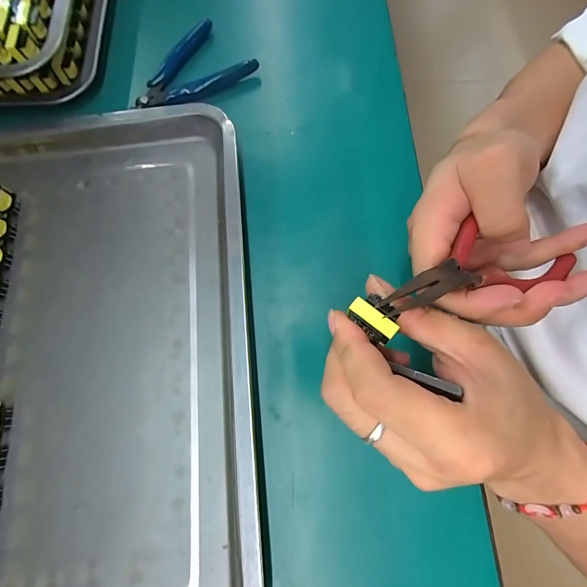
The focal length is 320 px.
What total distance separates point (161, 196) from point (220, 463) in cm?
21.3

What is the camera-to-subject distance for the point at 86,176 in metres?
0.27

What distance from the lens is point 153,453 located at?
0.706ft

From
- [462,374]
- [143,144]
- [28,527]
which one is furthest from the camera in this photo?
[143,144]

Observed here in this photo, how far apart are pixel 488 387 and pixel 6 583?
29.7 cm

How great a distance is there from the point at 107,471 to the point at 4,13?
37.8cm

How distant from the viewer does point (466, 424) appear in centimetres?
12.1

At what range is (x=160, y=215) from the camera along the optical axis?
10.47 inches

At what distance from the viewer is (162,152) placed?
0.915 feet

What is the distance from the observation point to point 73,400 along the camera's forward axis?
23.0 centimetres

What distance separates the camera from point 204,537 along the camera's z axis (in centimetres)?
19.9

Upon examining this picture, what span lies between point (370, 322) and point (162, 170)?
0.23 metres

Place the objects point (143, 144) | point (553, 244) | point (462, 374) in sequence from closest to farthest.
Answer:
1. point (462, 374)
2. point (553, 244)
3. point (143, 144)

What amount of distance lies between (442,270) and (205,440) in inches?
7.05

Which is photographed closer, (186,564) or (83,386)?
(186,564)

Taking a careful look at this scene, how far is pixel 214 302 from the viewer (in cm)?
24.1

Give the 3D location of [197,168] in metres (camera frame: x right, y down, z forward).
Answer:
(-0.083, -0.108, 0.275)

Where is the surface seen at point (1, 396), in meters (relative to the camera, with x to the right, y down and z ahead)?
(-0.211, 0.074, 0.233)

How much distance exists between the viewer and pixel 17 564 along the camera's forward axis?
0.20m

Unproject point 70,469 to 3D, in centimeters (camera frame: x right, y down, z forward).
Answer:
(-15.0, 11.8, 21.6)

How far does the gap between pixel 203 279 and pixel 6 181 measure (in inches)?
7.89

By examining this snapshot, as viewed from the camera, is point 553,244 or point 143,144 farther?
point 143,144

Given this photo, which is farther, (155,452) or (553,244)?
(155,452)
